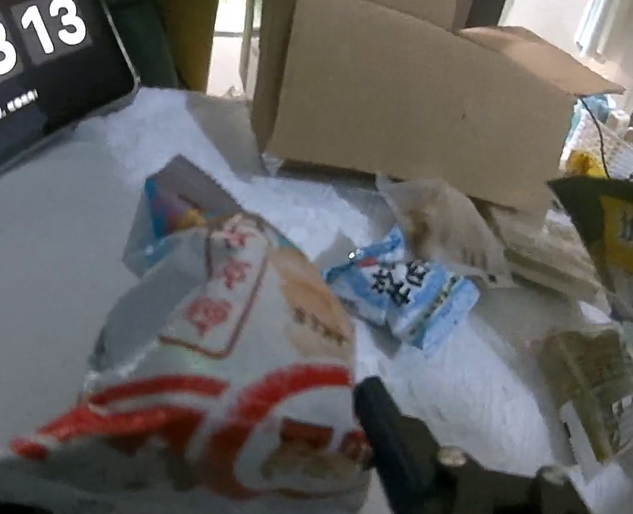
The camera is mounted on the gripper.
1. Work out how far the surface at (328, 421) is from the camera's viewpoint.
73 millimetres.
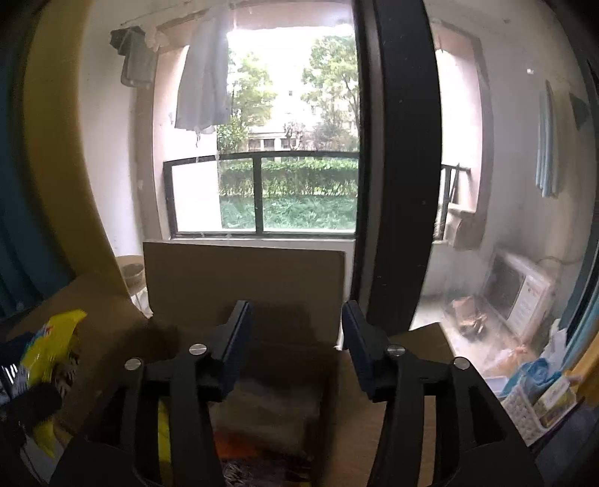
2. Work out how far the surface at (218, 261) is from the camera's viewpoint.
255 millimetres.
